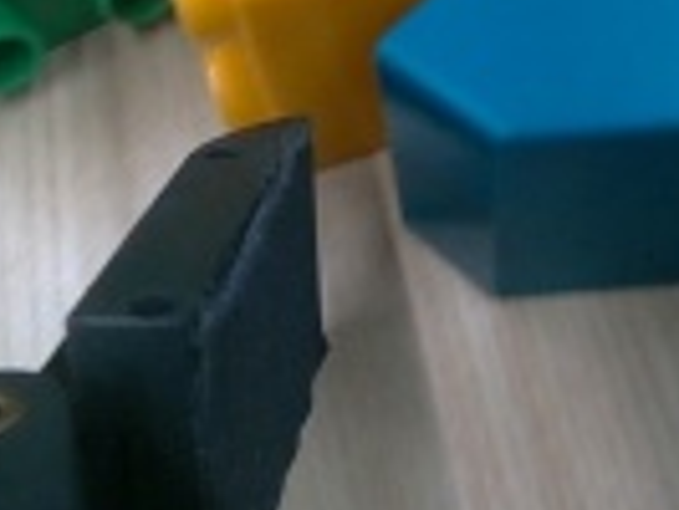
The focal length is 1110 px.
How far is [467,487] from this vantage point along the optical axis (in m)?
0.104

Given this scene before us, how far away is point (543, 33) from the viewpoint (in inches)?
3.36

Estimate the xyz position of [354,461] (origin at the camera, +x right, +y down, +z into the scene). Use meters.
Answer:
(0.002, 0.019, 0.106)

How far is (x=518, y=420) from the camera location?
0.106 meters

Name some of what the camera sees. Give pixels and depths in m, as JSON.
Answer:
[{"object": "dark blue sloped brick", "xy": [610, 63], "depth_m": 0.083}]

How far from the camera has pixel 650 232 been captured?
97 mm

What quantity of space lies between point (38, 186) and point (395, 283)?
0.040 m

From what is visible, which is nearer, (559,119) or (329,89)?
(559,119)

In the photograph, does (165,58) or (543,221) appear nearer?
(543,221)

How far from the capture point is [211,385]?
0.065 metres

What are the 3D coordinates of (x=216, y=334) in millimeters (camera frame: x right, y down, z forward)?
(-7, 4, 65)

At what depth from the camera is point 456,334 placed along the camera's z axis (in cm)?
11.0

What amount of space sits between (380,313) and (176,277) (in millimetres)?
47

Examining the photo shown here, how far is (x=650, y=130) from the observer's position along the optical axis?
82 mm

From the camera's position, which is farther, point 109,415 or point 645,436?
point 645,436

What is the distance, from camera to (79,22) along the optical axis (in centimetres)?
12.9

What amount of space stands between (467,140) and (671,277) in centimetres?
3.3
